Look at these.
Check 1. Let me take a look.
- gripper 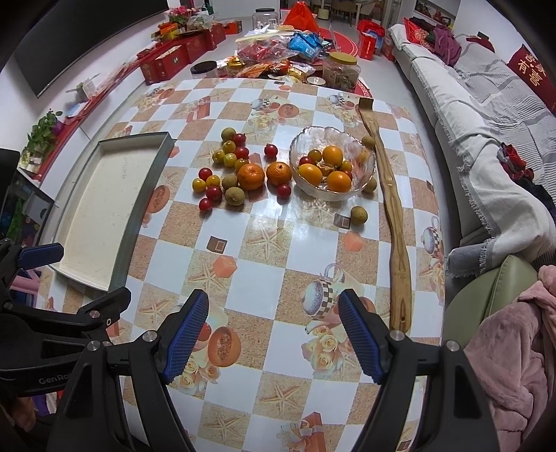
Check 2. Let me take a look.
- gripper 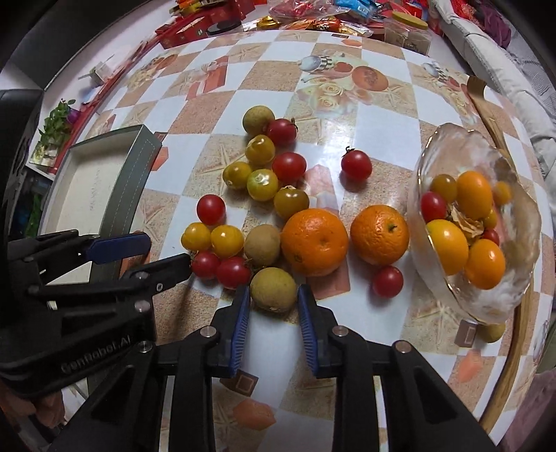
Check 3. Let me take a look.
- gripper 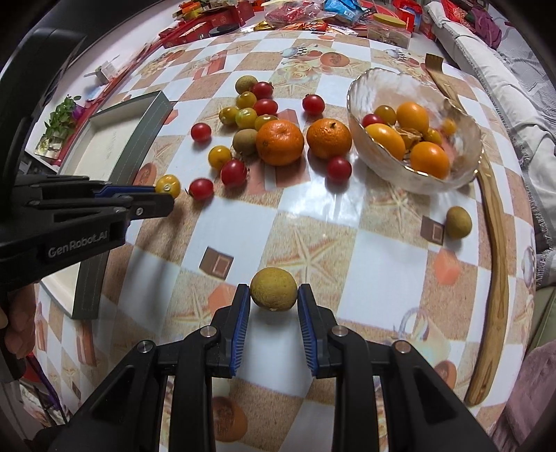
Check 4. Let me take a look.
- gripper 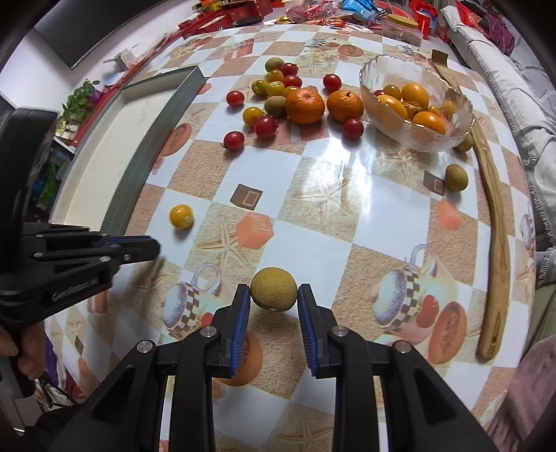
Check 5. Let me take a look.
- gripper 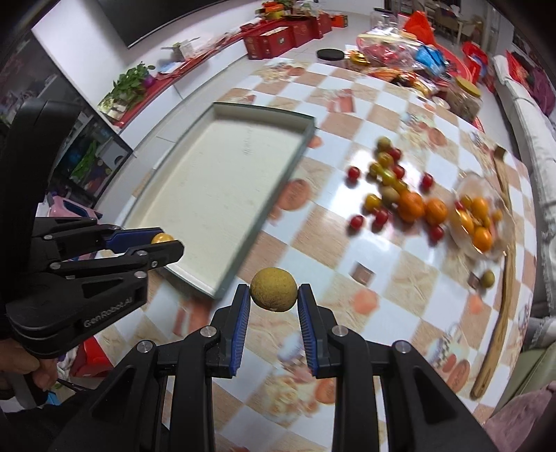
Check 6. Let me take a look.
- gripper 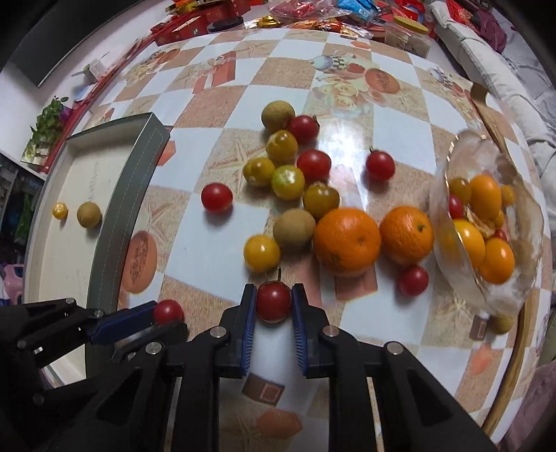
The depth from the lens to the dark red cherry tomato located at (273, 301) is 11.3 cm.
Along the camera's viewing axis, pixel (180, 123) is 18.5 cm out.
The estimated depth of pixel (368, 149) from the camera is 14.9 cm.
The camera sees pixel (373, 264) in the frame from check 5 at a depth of 23.7 cm.
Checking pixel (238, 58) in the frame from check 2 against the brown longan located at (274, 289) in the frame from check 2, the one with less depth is the brown longan located at (274, 289) in the frame from check 2.
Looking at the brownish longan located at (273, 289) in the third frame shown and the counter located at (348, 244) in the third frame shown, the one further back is the counter.
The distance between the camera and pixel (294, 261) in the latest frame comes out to 13.7 cm.
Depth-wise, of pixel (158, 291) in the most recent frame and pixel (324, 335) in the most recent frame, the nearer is pixel (324, 335) in the most recent frame.
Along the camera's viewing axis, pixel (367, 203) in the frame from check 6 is 13.9 cm out.
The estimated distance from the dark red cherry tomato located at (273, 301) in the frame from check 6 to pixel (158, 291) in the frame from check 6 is 9.3 cm.
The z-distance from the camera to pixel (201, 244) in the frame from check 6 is 14.8 cm.
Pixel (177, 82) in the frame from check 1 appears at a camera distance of 46.2 cm.
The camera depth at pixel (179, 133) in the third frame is 21.5 cm.
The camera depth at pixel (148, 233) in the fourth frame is 19.8 cm.
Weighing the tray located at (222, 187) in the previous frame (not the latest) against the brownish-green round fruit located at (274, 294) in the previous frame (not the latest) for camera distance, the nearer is the brownish-green round fruit.
